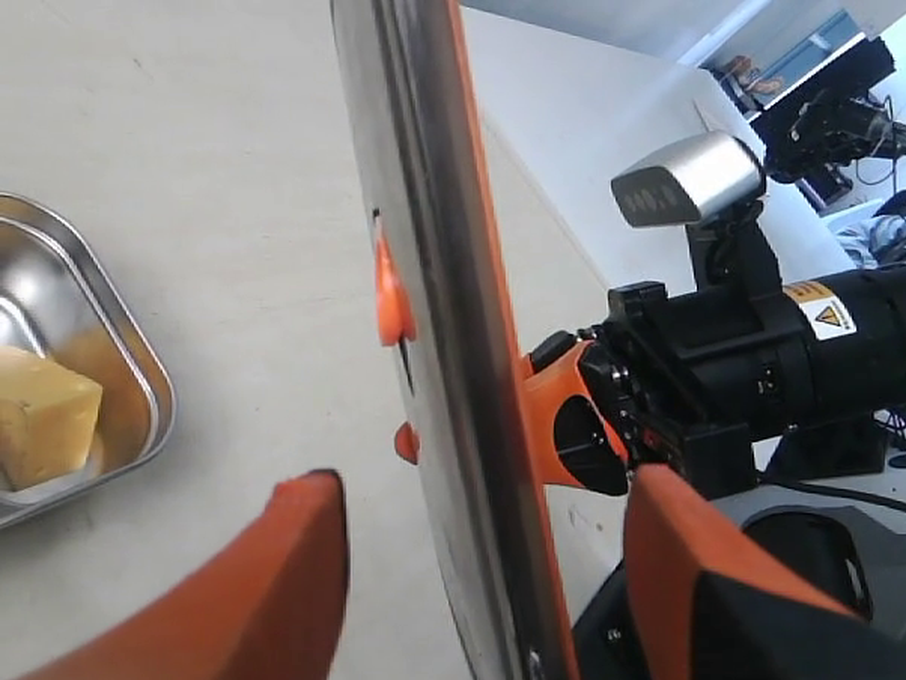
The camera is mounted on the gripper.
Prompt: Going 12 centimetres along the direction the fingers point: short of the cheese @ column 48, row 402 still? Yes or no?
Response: yes

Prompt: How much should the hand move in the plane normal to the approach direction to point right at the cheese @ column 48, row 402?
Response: 18.7 centimetres left; 7.2 centimetres down

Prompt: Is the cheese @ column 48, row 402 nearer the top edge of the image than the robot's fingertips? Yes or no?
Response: yes

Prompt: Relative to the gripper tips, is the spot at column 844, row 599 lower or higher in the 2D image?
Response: lower

